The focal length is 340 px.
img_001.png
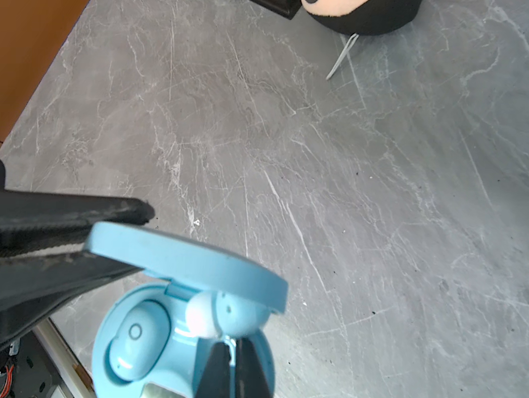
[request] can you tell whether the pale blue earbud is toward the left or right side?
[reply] Left
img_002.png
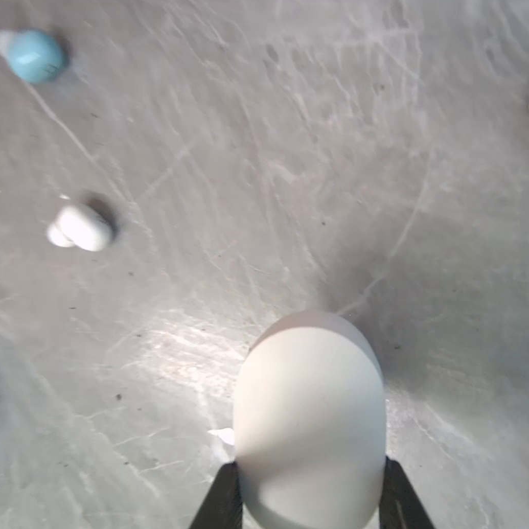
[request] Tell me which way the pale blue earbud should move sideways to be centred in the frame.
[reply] Right
